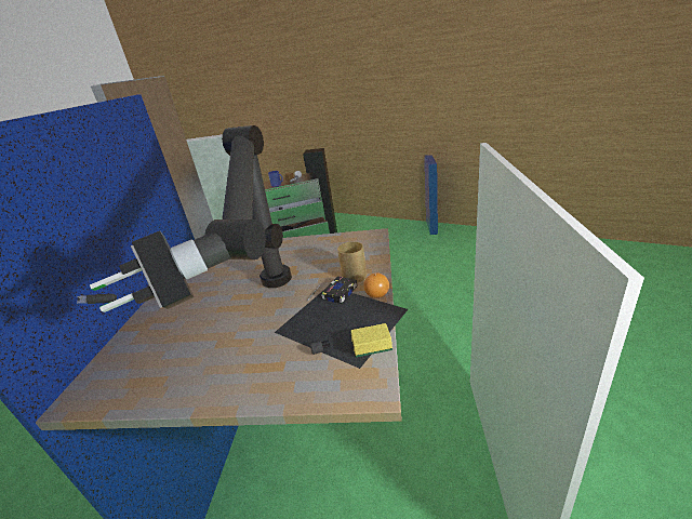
The camera's distance to the sponge at <371, 340> comes out to 0.86 m.
From where the picture was taken, the mug at <353, 261> is about 1.12 m away.
Of the two, the spot at pixel <374, 289> and the spot at pixel <218, 225>, the farther is the spot at pixel <374, 289>.
The camera's distance to the box at <338, 290> comes out to 1.09 m.
